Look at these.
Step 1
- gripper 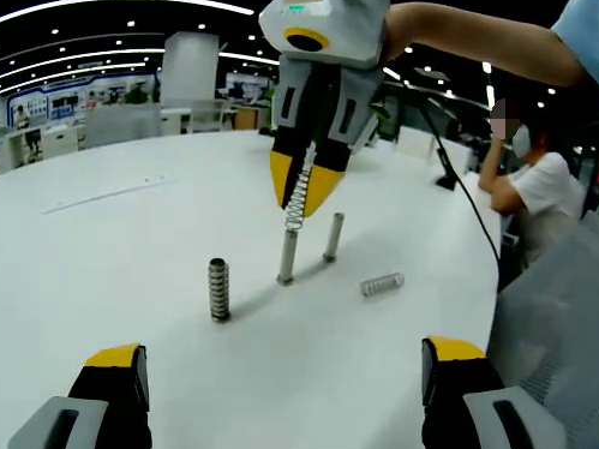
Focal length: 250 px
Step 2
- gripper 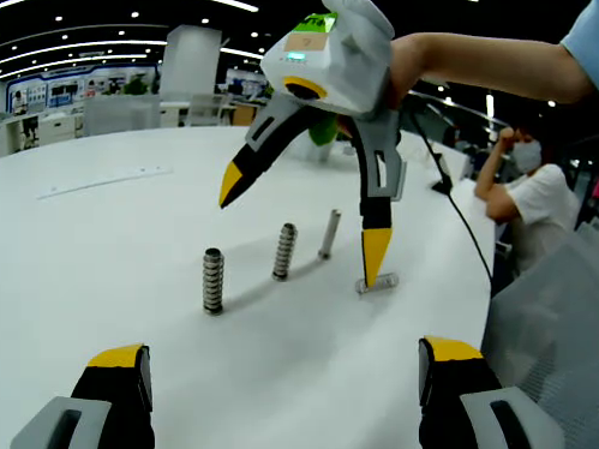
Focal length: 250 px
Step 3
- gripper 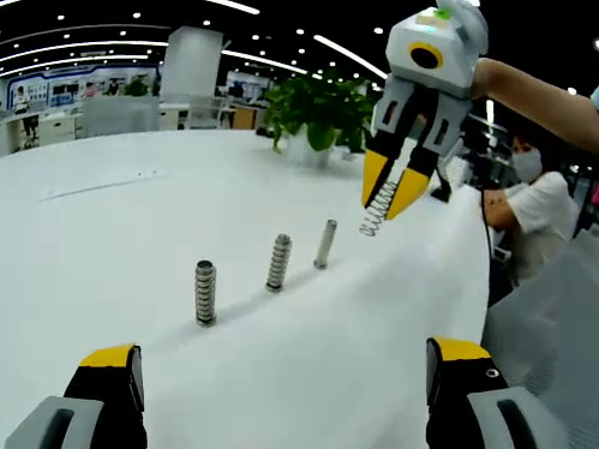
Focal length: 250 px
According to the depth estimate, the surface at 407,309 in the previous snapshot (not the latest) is 9.7 inches from the camera.
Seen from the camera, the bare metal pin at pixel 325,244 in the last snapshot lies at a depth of 11.3 inches.
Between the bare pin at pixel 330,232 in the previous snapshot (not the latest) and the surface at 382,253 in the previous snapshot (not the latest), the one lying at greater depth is the bare pin at pixel 330,232 in the previous snapshot (not the latest).
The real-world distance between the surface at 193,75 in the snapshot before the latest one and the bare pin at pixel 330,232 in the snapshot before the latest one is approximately 222.9 inches.
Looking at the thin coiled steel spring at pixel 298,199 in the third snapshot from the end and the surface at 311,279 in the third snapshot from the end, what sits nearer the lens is the thin coiled steel spring at pixel 298,199 in the third snapshot from the end.
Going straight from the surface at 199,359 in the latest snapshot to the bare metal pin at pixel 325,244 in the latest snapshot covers 7.1 inches.
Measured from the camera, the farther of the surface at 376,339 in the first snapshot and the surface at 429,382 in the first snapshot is the surface at 376,339 in the first snapshot.
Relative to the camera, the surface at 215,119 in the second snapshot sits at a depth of 120.5 inches.
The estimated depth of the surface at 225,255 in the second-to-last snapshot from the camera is 10.6 inches.
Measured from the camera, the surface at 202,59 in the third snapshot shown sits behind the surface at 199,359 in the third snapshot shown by 165.0 inches.
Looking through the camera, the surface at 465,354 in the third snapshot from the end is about 3.0 inches away.
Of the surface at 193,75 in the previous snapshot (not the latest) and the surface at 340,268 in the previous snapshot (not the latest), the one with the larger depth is the surface at 193,75 in the previous snapshot (not the latest).
